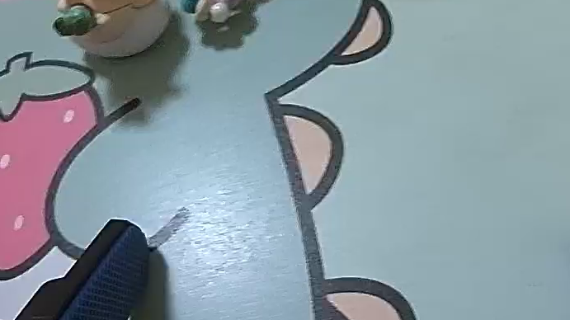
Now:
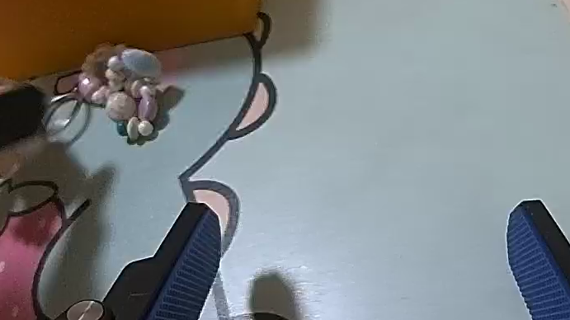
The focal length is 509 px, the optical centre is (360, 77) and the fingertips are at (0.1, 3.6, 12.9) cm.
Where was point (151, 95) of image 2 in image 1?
out of view
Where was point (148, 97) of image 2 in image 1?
out of view
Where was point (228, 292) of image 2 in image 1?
[325, 250]
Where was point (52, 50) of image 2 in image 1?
out of view
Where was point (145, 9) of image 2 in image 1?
out of view
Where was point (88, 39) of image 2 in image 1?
out of view
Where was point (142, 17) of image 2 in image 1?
out of view
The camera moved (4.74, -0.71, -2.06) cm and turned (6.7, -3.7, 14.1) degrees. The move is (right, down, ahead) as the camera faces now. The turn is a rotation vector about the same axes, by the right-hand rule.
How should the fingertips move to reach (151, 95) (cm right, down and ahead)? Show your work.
Same point in image 1: out of view, so can't triangulate
Depth by eye ≈ 18.1 cm
Right of the camera ≈ -7.9 cm
Down from the camera ≈ 0.7 cm
Offset = (right, down, depth) - fingertips = (-7.9, 0.7, 18.1) - (0.1, 3.6, 12.9) = (-8.0, -2.9, 5.2) cm
Is that point where the fingertips would close? no
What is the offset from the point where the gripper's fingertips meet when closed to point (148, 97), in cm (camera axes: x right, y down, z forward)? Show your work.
Same point in image 1: out of view, so can't triangulate
Depth by eye ≈ 18.0 cm
Right of the camera ≈ -8.0 cm
Down from the camera ≈ 0.8 cm
Offset = (right, down, depth) - fingertips = (-8.0, 0.8, 18.0) - (0.1, 3.6, 12.9) = (-8.1, -2.8, 5.1) cm
Is that point where the fingertips would close? no
